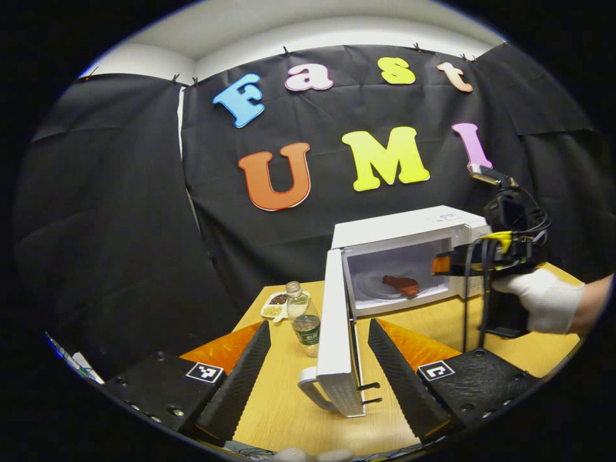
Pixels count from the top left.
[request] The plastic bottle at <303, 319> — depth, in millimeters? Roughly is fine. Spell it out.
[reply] three hundred fifty millimetres
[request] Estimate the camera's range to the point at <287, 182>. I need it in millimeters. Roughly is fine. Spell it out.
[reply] seven hundred eighty millimetres
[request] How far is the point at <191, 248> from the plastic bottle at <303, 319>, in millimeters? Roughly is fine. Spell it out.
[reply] six hundred ten millimetres
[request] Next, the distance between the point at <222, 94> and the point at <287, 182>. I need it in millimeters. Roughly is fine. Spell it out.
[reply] six hundred nineteen millimetres
